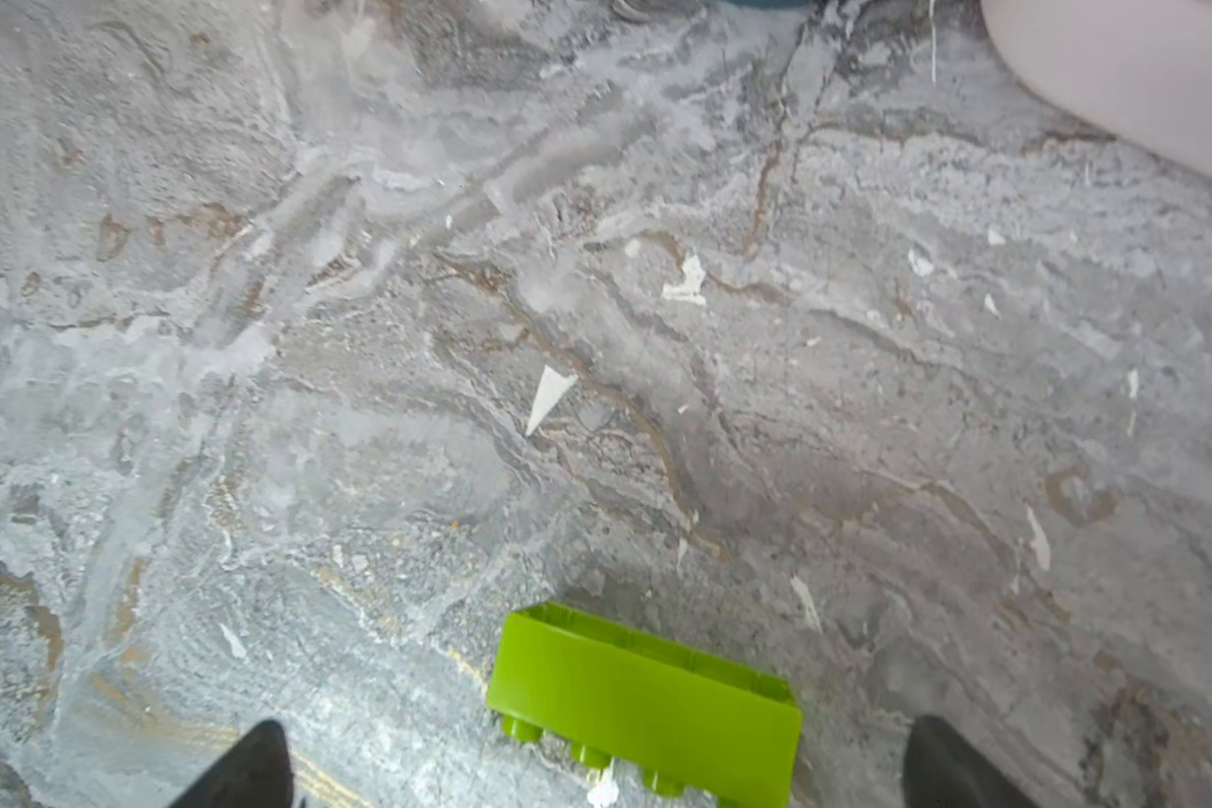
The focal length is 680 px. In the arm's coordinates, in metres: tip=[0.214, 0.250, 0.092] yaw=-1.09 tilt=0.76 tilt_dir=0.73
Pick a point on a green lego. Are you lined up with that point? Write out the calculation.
Green lego: at (646, 709)
Where the gripper would land if it went straight down: (641, 695)
Offset right in the picture ≈ 0.001 m
Offset up in the picture ≈ -0.003 m
Picture right, in the arm's axes = (cos(yaw), sin(yaw)) = (cos(-1.09), sin(-1.09)) = (0.462, -0.887)
Picture up, in the arm's axes = (-sin(yaw), cos(yaw)) = (0.887, 0.462)
Move = offset right × picture right + offset up × picture up = 0.001 × (0.462, -0.887) + (-0.003) × (0.887, 0.462) = (-0.002, -0.002) m
New position = tip + move = (0.214, 0.250) + (-0.002, -0.002) = (0.212, 0.248) m
Distance to move = √((-0.002)² + (-0.002)²) = 0.003 m
Lined up (within 0.02 m)? 0.003 < 0.02, so yes
